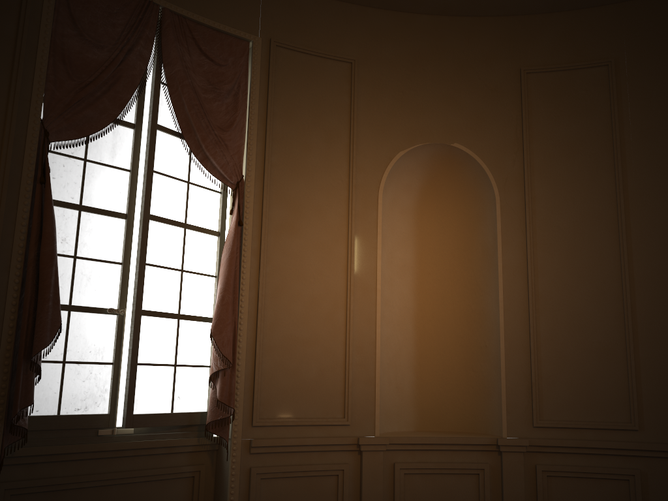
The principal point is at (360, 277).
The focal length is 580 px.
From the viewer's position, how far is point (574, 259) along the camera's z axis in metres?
4.35

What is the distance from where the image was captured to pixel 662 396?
4.02 m

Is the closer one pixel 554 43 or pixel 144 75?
pixel 144 75

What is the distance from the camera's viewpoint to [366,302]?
427 centimetres

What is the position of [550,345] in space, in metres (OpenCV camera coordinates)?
(1.40, 0.50, 4.27)

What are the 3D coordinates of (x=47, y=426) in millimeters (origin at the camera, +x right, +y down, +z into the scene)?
(-1778, 846, 3283)

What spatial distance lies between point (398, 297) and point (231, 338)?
1521 millimetres

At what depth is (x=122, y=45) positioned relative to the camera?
3.61 m

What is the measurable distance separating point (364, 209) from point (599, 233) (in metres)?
1.77

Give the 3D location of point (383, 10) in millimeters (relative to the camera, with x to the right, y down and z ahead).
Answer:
(184, -2178, 4717)

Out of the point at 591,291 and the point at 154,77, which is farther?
the point at 591,291

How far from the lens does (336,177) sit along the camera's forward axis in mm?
4369

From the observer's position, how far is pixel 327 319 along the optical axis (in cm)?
417

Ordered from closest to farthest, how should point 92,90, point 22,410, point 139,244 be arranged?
1. point 22,410
2. point 92,90
3. point 139,244

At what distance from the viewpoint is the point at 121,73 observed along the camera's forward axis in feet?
11.8

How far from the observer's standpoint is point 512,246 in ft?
14.6

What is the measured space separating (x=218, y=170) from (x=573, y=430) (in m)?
3.10

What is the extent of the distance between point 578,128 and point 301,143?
7.07ft

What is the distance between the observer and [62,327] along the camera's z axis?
342cm

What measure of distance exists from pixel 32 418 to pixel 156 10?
8.81ft

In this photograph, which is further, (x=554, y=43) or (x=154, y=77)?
(x=554, y=43)

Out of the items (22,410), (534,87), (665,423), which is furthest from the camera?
(534,87)

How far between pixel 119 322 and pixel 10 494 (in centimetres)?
109
